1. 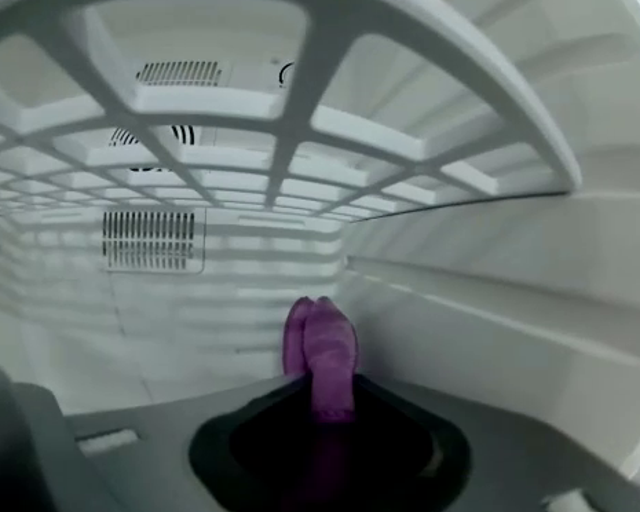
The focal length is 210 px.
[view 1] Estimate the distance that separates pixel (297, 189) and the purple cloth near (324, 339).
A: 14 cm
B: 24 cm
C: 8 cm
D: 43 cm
C
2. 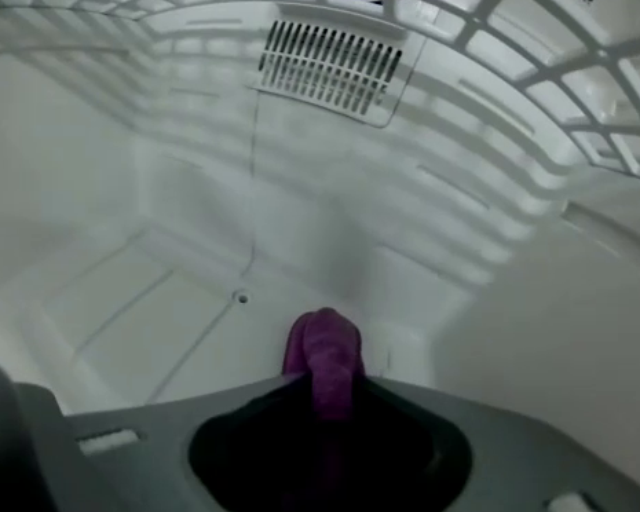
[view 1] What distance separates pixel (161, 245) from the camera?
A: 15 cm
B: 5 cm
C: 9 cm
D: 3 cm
A
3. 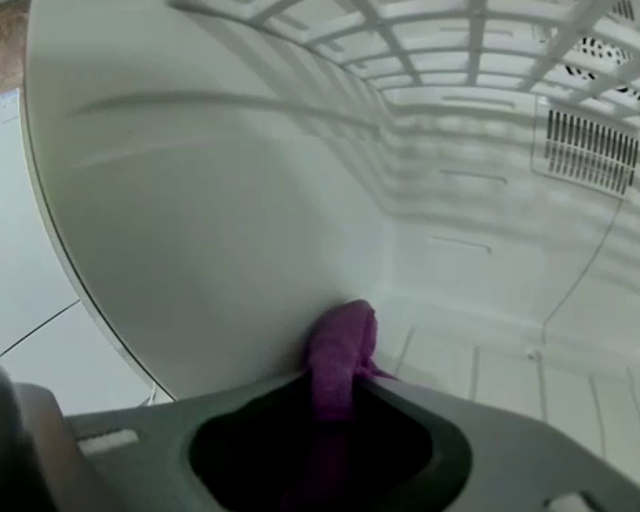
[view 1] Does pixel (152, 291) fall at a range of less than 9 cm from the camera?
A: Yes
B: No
B
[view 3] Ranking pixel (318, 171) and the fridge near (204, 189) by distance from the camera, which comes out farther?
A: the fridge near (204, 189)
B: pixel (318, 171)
B
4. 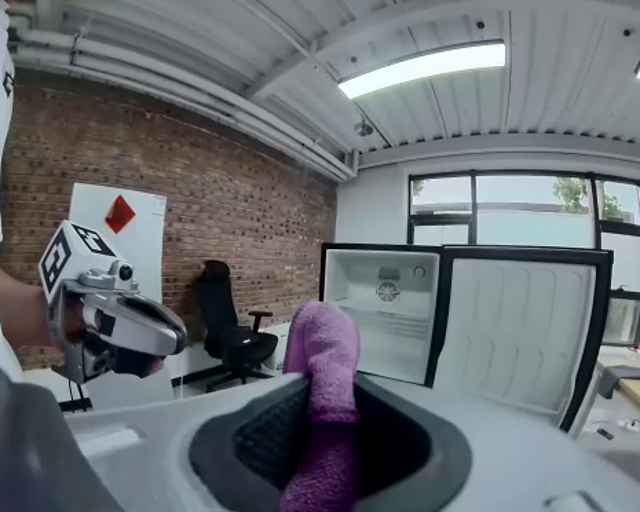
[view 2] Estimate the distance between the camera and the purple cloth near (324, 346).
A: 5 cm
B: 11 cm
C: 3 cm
B
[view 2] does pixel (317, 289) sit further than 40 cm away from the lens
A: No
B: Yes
A
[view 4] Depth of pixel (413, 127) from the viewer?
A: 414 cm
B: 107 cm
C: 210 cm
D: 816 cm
C
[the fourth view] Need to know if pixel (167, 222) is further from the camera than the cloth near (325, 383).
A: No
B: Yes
B
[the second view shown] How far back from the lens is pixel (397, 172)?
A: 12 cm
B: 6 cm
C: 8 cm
A
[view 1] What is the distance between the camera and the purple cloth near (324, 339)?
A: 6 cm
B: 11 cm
B
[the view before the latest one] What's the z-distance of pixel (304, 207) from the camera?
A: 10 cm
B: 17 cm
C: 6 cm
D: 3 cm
A
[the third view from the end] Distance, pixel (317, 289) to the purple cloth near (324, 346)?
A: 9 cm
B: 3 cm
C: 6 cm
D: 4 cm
C
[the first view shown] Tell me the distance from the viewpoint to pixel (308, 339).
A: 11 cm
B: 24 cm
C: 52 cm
A
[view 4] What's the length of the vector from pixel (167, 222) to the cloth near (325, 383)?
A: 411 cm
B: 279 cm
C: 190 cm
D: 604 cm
C
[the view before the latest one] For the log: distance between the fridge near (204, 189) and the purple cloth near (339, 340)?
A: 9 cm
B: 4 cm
A
